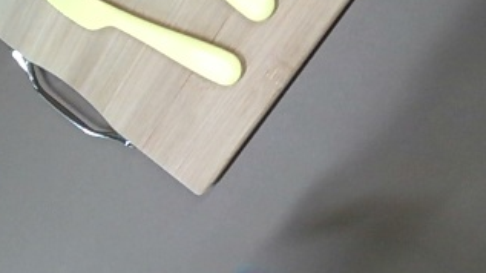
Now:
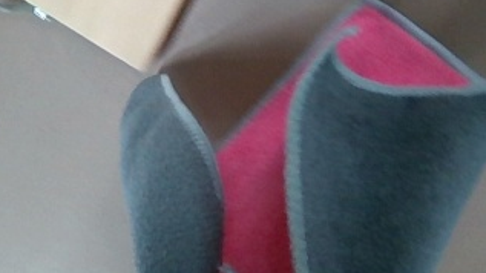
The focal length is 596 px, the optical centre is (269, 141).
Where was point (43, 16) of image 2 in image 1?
[127, 144]
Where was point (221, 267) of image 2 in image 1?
moved
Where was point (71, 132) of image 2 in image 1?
[133, 234]
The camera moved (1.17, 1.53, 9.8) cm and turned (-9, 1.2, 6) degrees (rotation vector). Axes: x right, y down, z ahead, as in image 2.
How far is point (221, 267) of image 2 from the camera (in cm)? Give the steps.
Same point in image 1: it moved, so can't triangulate
Depth by eye ≈ 16.8 cm
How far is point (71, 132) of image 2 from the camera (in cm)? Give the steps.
Same point in image 1: (133, 234)
Lens distortion: small
Corrected for the turn = (133, 234) rotated by (9, -1.2, -6) degrees = (127, 154)
Shift in x = 127 - 71 = 56 px
Pixels from centre = 127 - 269 = -142 px
Depth = (focal length × move right - pixels from centre × move ahead) / shift = (596 × 1.17 - (-142) × 9.8) / 56 = (697.32 - (-1391.6)) / 56 = 2088.92 / 56 = 37.3 cm
